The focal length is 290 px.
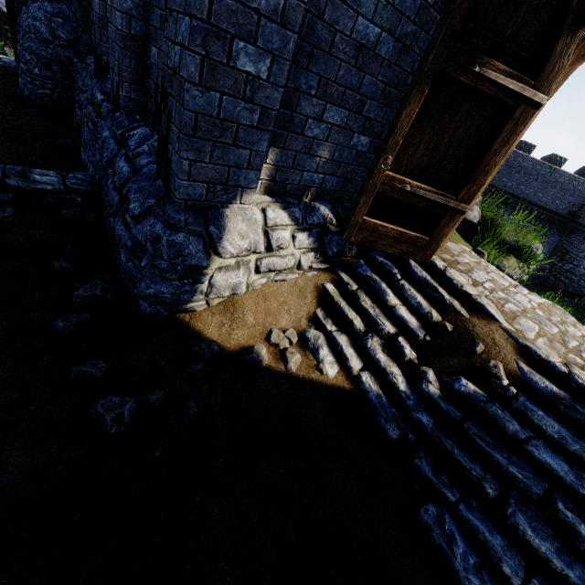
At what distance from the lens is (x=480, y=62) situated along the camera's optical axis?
9.05ft

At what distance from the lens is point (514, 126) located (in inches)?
122

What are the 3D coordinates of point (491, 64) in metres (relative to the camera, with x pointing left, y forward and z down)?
(-1.88, 2.77, -2.16)

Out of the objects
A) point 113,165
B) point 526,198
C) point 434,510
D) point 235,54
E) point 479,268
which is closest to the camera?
point 235,54

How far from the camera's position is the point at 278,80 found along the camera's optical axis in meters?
2.51

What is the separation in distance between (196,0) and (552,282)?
31.3 m

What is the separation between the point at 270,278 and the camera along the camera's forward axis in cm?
365

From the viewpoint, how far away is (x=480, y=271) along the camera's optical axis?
4.89 m

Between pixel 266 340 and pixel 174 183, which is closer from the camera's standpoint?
pixel 174 183

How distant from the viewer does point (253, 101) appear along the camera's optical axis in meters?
2.52

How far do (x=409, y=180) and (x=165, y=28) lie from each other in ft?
9.09

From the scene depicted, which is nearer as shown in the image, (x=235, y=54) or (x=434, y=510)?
(x=235, y=54)

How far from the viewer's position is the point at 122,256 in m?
3.12

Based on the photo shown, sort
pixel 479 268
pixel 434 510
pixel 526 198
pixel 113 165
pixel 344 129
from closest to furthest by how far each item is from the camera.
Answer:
pixel 434 510
pixel 344 129
pixel 113 165
pixel 479 268
pixel 526 198

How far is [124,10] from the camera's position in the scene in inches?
146

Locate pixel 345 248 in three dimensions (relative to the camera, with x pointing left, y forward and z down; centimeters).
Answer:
(-78, 428, -65)

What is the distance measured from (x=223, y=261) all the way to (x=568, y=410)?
12.6ft

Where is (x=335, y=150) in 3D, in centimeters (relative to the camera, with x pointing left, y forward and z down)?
(-54, 367, -178)

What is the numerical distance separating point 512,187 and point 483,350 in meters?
25.3

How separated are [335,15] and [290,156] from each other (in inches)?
49.9

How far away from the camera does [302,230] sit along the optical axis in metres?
3.77

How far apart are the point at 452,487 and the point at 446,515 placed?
9.5 inches

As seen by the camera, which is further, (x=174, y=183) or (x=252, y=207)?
(x=252, y=207)
